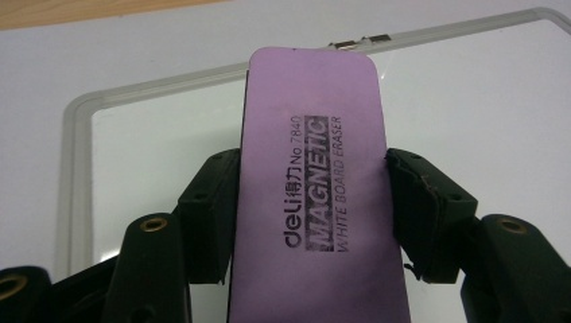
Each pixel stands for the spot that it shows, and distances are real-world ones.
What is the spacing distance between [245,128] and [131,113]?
148mm

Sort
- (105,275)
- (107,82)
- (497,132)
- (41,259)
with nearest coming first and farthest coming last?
(105,275), (41,259), (497,132), (107,82)

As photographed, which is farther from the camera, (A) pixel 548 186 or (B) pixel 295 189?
(A) pixel 548 186

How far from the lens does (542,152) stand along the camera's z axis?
0.20 metres

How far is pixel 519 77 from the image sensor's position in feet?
0.80

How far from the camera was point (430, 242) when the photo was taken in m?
0.07

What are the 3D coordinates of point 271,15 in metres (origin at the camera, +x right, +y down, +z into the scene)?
(-0.013, -0.144, 0.286)

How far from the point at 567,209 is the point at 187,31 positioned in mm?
316

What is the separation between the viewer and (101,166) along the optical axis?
0.18 meters

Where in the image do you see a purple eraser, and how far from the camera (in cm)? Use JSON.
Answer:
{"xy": [313, 195], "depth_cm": 8.5}

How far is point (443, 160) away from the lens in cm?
19.4

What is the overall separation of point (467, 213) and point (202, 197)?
6.2 cm

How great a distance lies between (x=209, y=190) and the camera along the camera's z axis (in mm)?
71

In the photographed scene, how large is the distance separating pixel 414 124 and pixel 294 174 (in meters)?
0.16

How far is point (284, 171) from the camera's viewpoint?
8.6cm

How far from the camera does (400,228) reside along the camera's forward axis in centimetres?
8.2

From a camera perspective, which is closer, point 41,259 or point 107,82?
point 41,259

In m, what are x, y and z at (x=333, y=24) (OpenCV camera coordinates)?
(0.048, -0.132, 0.281)
